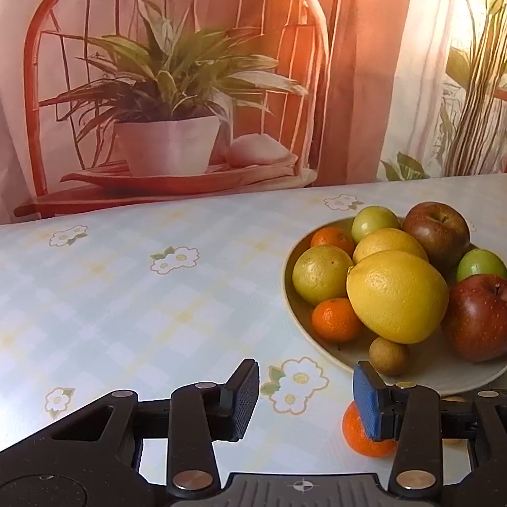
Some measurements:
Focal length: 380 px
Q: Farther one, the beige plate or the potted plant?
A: The potted plant.
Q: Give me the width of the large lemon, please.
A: 0.062 m.
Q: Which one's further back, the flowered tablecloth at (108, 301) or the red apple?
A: The flowered tablecloth.
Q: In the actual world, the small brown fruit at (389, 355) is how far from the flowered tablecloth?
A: 0.220 m.
